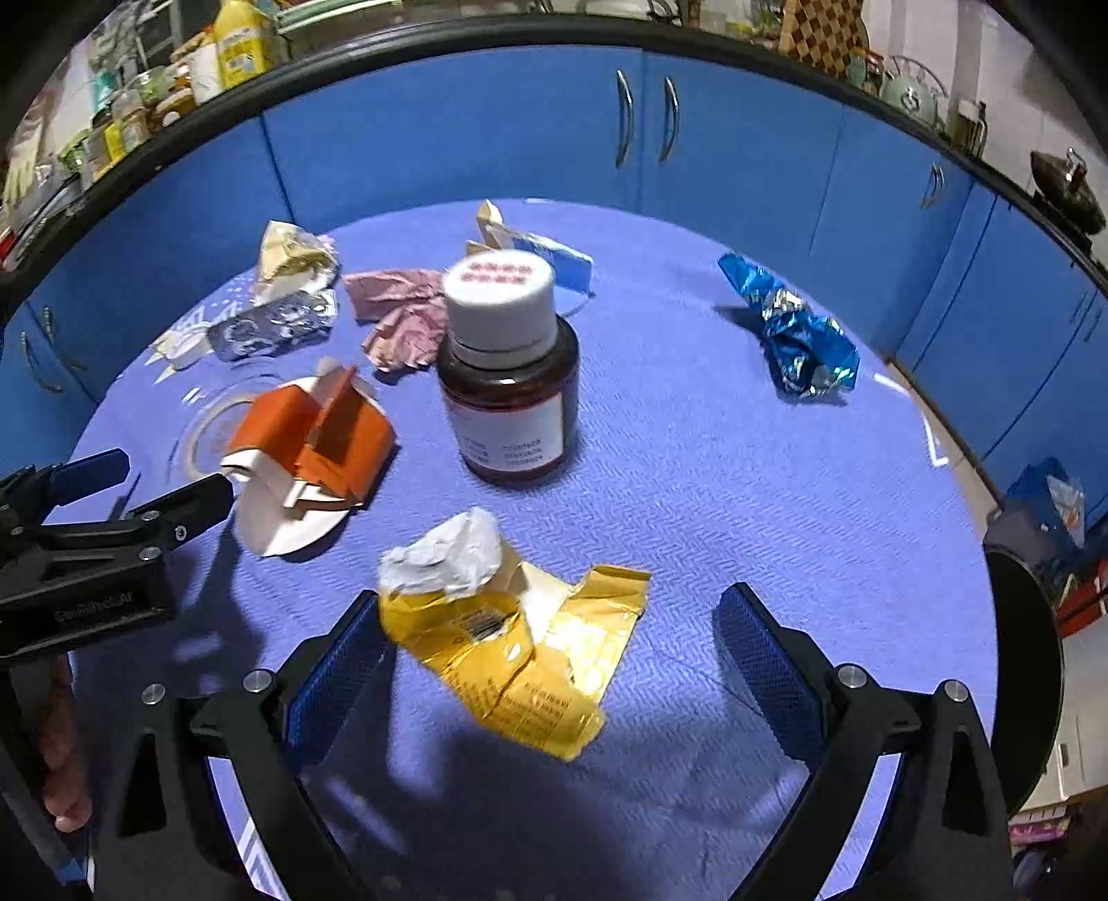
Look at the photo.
[request] Looking at a transparency of this image from the side where it reads correctly, is the blue foil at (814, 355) to the right or left?
[reply] Right
[request] Suppose one were moved onto the camera's line of sight to the other, both keeping their distances. Which of the brown bottle at (510, 357) or the blue foil would do the blocking?
[reply] The brown bottle
[request] When shrinking the frame from the left edge only, which survives the crop longest, the blue foil or the brown bottle at (510, 357)?
[reply] The blue foil
